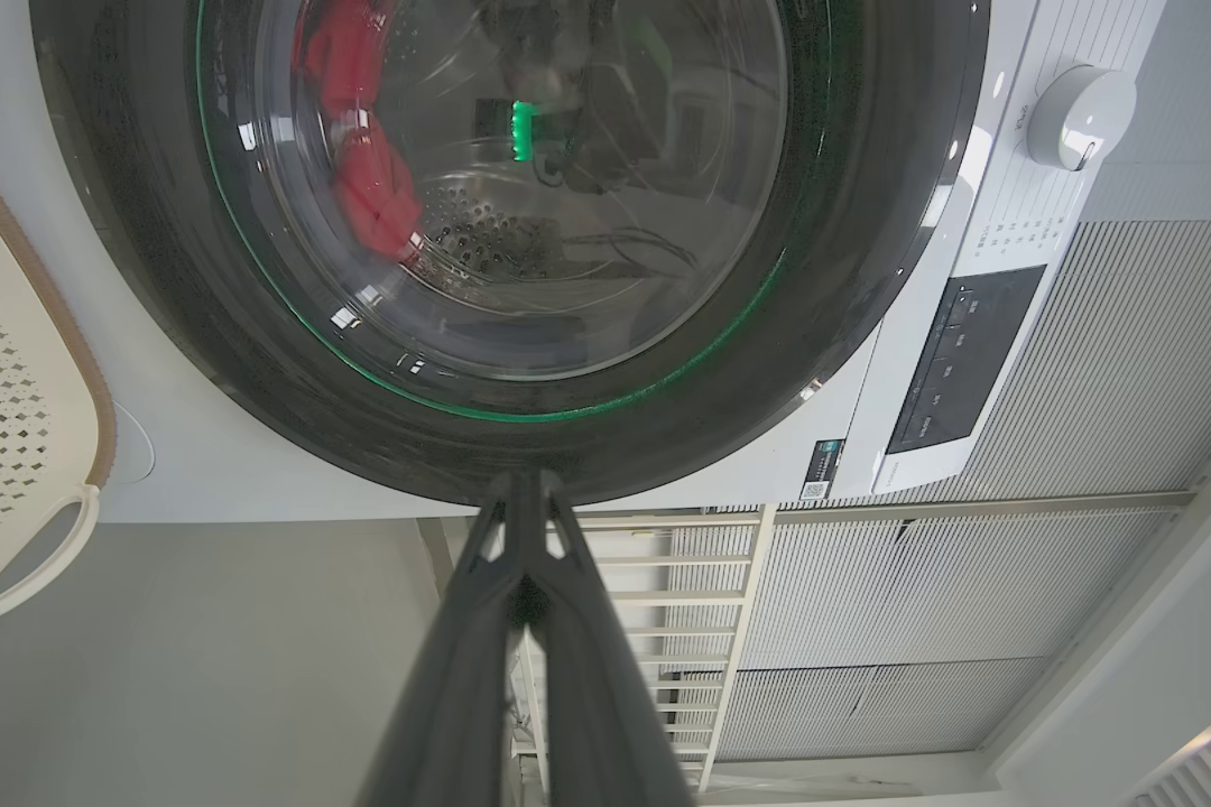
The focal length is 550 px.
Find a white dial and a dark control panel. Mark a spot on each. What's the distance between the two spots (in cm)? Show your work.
White dial: pixel (1079, 112), depth: about 29.2 cm
Dark control panel: pixel (961, 359), depth: about 37.8 cm
Difference across the image: about 13.1 cm
Depth difference = 37.8 - 29.2 = 8.6 cm
Straight-line distance = sqrt(difference across the image^2 + depth difference^2) = sqrt(13.1^2 + 8.6^2) = 15.7 cm
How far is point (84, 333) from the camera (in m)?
0.394
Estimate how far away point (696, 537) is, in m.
1.658
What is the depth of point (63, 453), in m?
0.406
